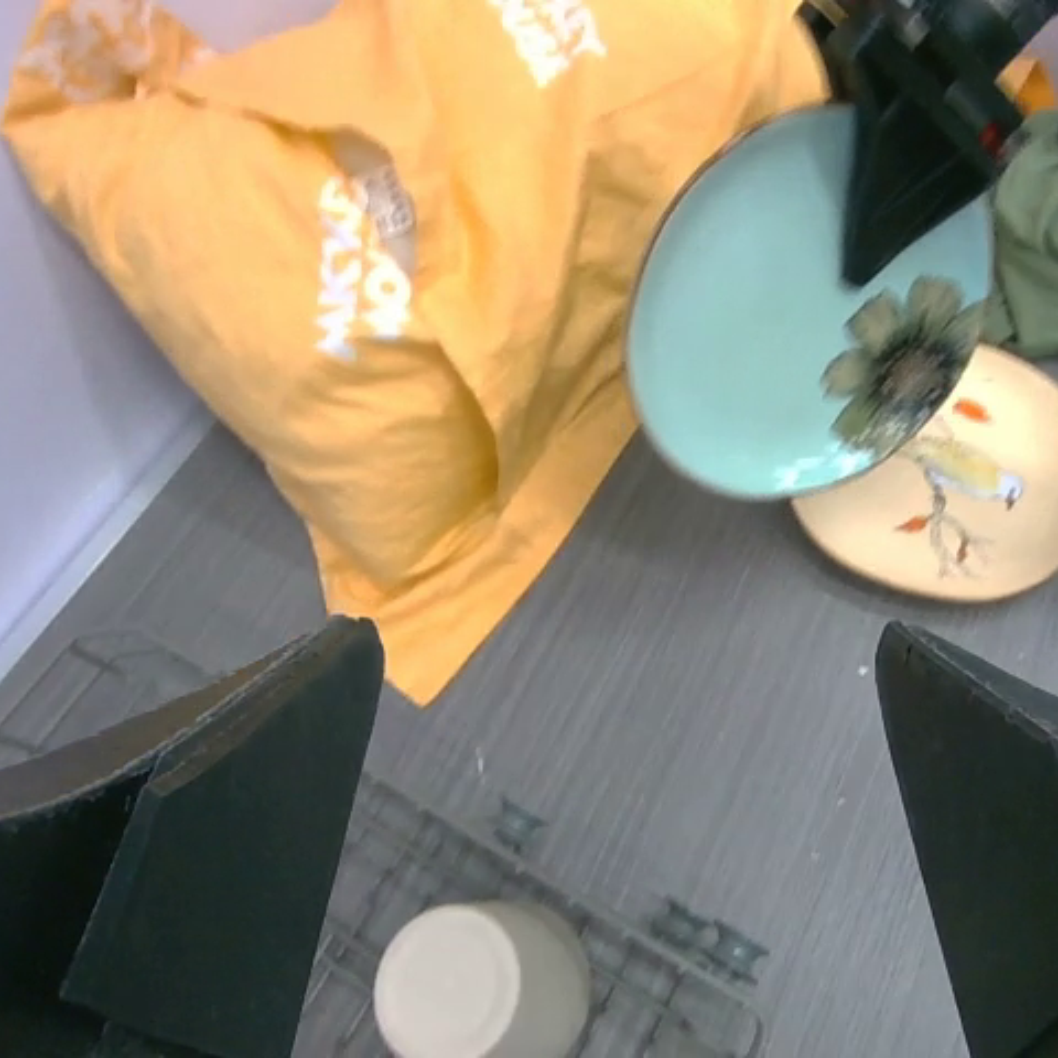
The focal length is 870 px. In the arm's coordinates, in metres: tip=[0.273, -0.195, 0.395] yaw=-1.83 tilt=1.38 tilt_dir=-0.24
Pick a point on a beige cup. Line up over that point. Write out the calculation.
Beige cup: at (479, 979)
Spot straight below the gripper: (711, 892)
Offset right in the picture ≈ -0.089 m
Offset up in the picture ≈ -0.046 m
Picture right, in the arm's axes = (cos(yaw), sin(yaw)) = (cos(-1.83), sin(-1.83)) = (-0.256, -0.967)
Picture up, in the arm's axes = (-sin(yaw), cos(yaw)) = (0.967, -0.256)
Move = offset right × picture right + offset up × picture up = -0.089 × (-0.256, -0.967) + (-0.046) × (0.967, -0.256) = (-0.022, 0.098) m
Goal = tip + move = (0.273, -0.195) + (-0.022, 0.098) = (0.251, -0.097) m
Distance to move = √((-0.022)² + 0.098²) = 0.100 m
Lined up before the move (within 0.02 m)? 0.100 ≥ 0.02, so no
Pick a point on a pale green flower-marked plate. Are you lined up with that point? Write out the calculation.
Pale green flower-marked plate: at (743, 303)
Spot straight below the gripper: (711, 892)
Offset right in the picture ≈ 0.035 m
Offset up in the picture ≈ 0.247 m
Picture right, in the arm's axes = (cos(yaw), sin(yaw)) = (cos(-1.83), sin(-1.83)) = (-0.256, -0.967)
Picture up, in the arm's axes = (-sin(yaw), cos(yaw)) = (0.967, -0.256)
Move = offset right × picture right + offset up × picture up = 0.035 × (-0.256, -0.967) + 0.247 × (0.967, -0.256) = (0.230, -0.097) m
Goal = tip + move = (0.273, -0.195) + (0.230, -0.097) = (0.503, -0.292) m
Distance to move = √(0.230² + (-0.097)²) = 0.250 m
Lined up (within 0.02 m)? 0.250 ≥ 0.02, so no
